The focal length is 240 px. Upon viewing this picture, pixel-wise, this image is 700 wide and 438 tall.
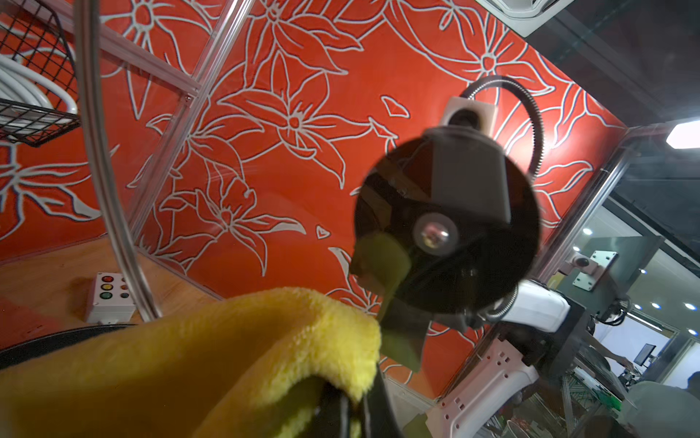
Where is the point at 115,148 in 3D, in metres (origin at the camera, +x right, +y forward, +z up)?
(-0.503, 0.515, 0.124)

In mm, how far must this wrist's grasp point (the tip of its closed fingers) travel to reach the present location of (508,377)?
443

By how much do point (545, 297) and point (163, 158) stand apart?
0.834m

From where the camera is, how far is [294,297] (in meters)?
0.089

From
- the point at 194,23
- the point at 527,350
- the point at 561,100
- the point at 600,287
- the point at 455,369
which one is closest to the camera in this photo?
the point at 527,350

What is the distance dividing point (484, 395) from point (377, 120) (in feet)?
1.914

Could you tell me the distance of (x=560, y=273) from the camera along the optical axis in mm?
680

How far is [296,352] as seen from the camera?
7.2 cm

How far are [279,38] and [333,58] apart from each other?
140 mm

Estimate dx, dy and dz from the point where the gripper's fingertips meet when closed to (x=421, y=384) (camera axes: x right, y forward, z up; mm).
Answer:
(210, 672, -456)

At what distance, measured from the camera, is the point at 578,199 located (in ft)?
2.209

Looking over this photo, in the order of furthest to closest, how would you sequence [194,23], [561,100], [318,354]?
[561,100]
[194,23]
[318,354]

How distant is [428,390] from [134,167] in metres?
1.002

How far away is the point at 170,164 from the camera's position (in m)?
0.644

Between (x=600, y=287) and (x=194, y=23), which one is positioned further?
(x=600, y=287)

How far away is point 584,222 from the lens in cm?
65.4

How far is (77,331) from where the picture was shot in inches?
11.95

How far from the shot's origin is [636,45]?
2.056 metres

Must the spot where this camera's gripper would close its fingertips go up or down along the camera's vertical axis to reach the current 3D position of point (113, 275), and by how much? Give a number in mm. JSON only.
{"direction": "down", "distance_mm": 61}

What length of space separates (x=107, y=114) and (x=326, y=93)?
0.446 metres

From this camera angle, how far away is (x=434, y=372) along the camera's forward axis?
30.03 inches

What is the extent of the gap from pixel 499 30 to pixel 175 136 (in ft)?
2.801

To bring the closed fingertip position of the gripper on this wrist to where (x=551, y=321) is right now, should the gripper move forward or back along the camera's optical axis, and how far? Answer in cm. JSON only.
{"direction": "forward", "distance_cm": 25.6}

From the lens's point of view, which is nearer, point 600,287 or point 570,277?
point 600,287

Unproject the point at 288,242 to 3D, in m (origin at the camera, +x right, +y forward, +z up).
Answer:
(-0.184, 0.689, -0.082)

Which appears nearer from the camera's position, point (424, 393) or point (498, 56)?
point (498, 56)

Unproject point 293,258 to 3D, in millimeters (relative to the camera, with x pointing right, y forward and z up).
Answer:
(-173, 697, -125)
